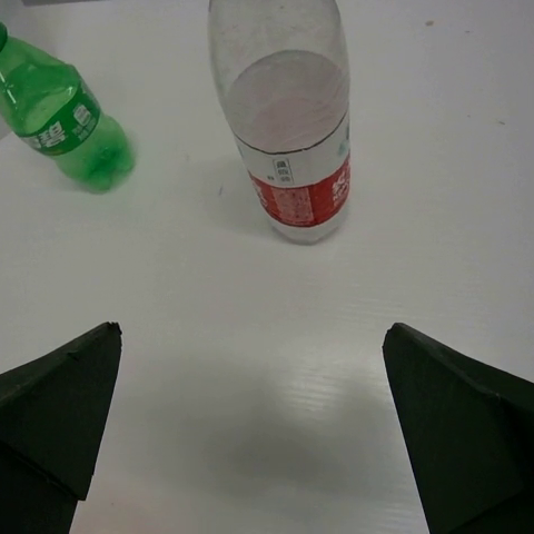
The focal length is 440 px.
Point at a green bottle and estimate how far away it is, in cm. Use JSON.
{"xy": [40, 94], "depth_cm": 27.8}
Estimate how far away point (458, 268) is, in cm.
30.3
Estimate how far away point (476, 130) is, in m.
0.329
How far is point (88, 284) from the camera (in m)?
0.356
